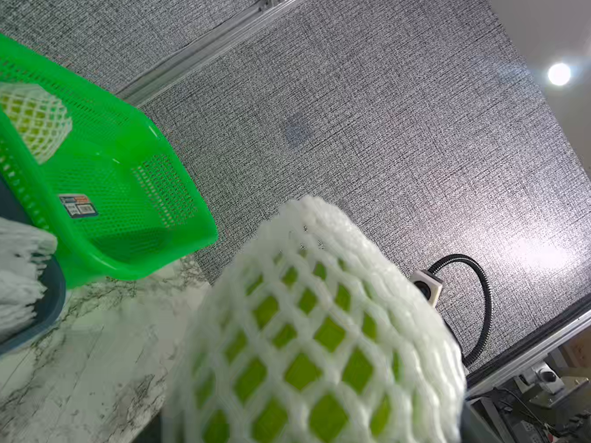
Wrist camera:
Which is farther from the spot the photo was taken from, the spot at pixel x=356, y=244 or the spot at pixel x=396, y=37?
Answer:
the spot at pixel x=396, y=37
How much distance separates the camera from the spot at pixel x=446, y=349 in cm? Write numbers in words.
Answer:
seven centimetres
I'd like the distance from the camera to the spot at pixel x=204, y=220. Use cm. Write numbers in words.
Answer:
fifty-nine centimetres
